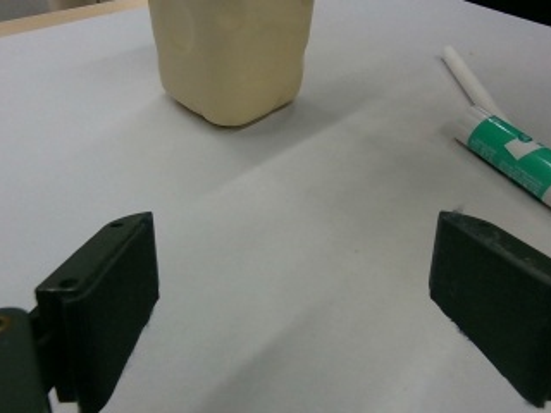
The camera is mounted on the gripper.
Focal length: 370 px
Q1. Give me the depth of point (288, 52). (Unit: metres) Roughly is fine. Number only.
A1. 0.24

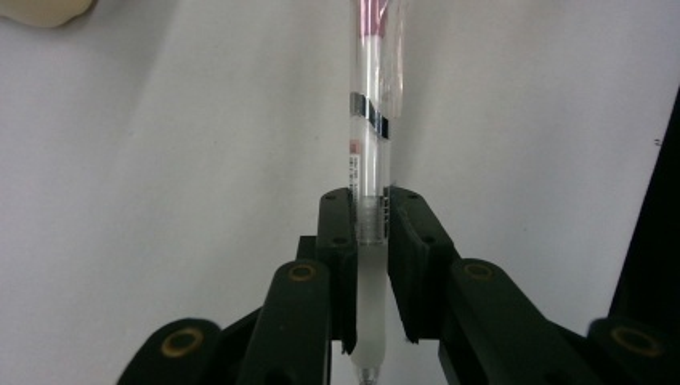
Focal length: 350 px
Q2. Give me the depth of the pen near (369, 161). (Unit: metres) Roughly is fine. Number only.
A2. 0.09

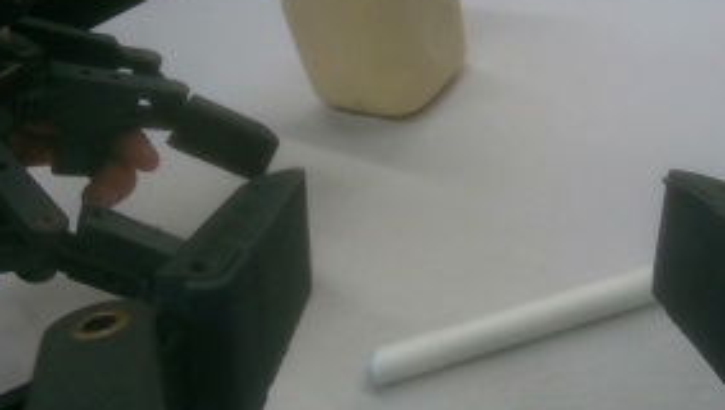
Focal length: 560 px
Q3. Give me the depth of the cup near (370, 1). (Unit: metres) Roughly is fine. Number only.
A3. 0.27

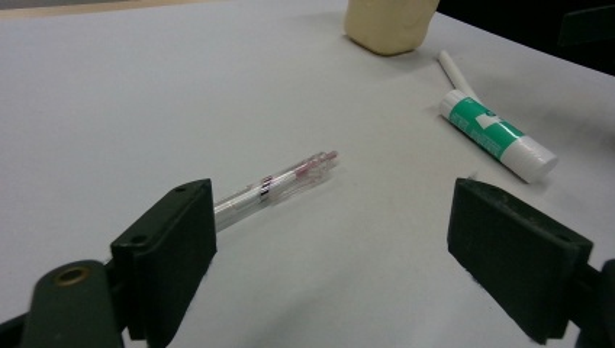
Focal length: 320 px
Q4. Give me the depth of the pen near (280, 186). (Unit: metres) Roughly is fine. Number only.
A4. 0.20

